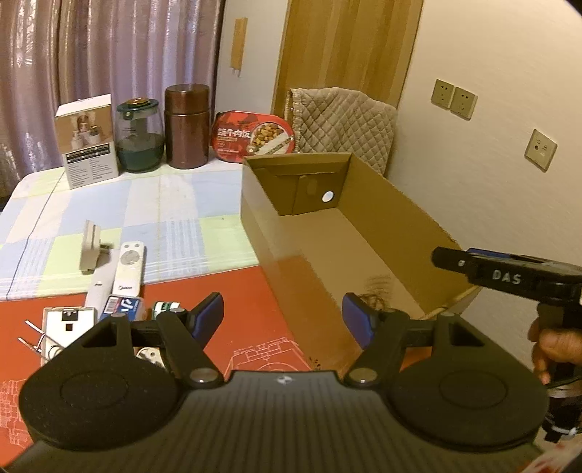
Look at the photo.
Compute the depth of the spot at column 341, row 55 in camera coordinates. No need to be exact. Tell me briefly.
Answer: Depth: 69 centimetres.
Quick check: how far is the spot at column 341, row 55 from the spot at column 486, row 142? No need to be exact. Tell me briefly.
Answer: Roughly 51 centimetres.
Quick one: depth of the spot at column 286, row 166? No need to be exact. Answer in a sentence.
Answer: The camera is 45 centimetres from the spot at column 286, row 166.
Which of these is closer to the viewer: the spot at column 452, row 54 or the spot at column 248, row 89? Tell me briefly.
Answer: The spot at column 452, row 54, it seems.
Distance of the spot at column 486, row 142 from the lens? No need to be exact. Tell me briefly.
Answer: Somewhere near 62 centimetres.
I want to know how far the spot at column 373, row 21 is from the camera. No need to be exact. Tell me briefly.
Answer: Maybe 63 centimetres.
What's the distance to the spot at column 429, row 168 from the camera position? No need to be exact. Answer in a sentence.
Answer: I'd say 84 centimetres.
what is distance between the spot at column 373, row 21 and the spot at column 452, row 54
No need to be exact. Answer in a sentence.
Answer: My estimate is 28 centimetres.
